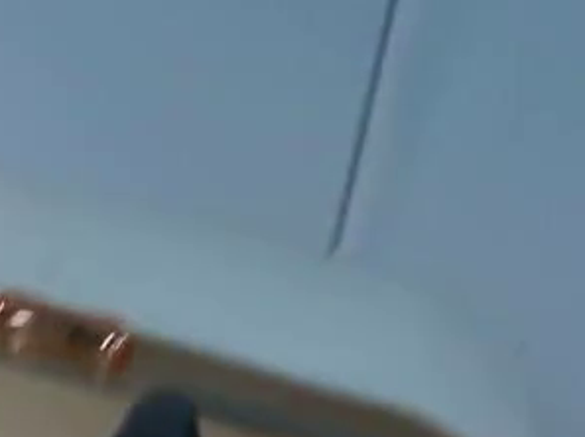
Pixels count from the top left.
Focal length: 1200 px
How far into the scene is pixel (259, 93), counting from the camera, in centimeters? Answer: Its depth is about 61.5 cm.
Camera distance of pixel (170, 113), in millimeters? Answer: Depth: 654 mm.
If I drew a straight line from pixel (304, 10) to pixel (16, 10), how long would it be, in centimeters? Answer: About 18.5 cm apart.
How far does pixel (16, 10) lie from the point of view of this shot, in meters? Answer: About 0.663 m from the camera.
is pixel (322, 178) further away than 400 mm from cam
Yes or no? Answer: Yes.
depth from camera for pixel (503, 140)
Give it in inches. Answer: Pixel (503, 140) sits about 22.3 in away.
